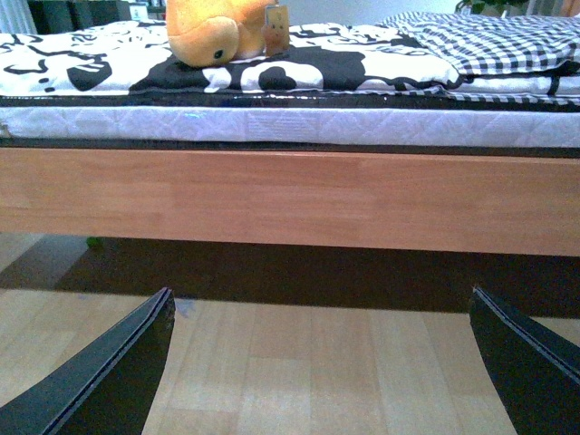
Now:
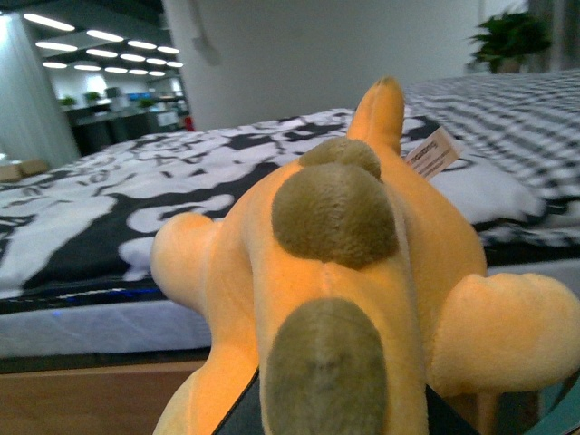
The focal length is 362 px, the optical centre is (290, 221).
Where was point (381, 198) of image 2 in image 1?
moved
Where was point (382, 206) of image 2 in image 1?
moved
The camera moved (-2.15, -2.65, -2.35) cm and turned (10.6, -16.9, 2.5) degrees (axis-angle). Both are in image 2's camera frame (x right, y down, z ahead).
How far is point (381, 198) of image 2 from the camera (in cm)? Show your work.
In image 1: it moved, so can't triangulate
Depth ~ 7.0 cm
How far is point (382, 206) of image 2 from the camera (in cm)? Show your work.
In image 1: it moved, so can't triangulate
Depth ~ 6.9 cm
